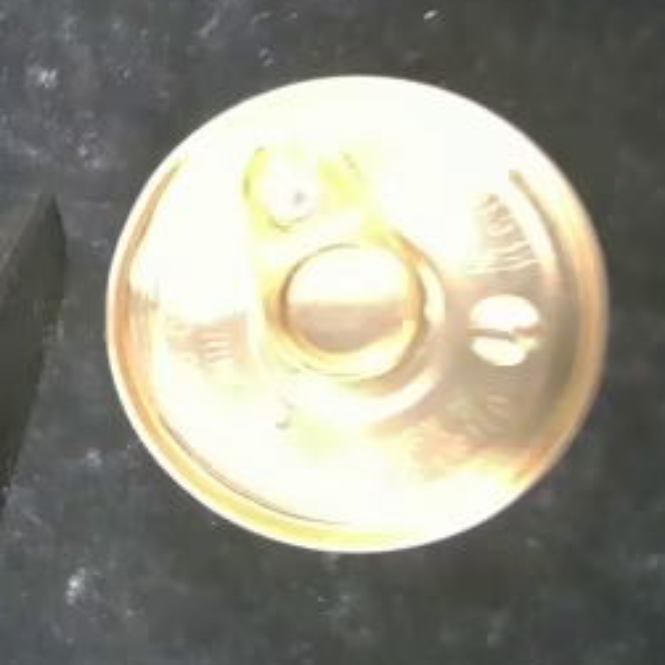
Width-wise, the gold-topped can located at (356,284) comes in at 6.6 centimetres.
